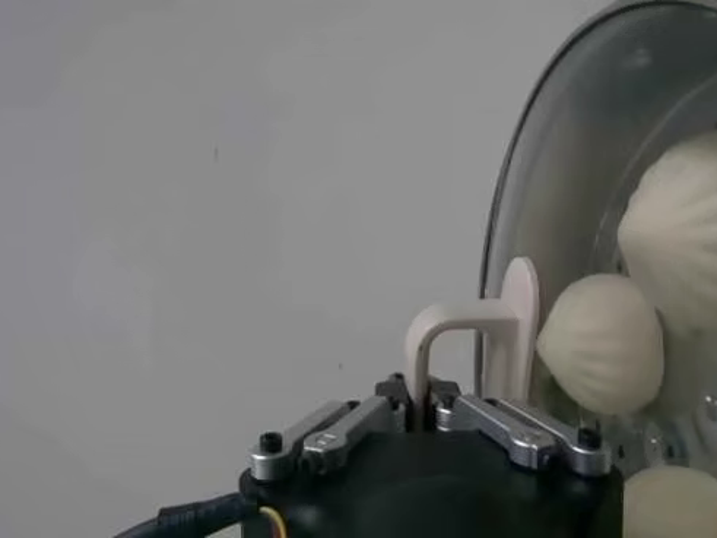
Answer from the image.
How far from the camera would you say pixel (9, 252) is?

I'd say 511 mm.

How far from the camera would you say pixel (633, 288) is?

I'd say 240 mm.

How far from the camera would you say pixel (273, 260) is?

I'd say 505 mm.

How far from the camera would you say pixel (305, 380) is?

I'd say 524 mm.

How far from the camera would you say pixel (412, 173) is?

I'd say 492 mm.

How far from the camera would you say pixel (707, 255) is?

I'd say 153 mm.

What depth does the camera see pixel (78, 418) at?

It's roughly 538 mm from the lens.

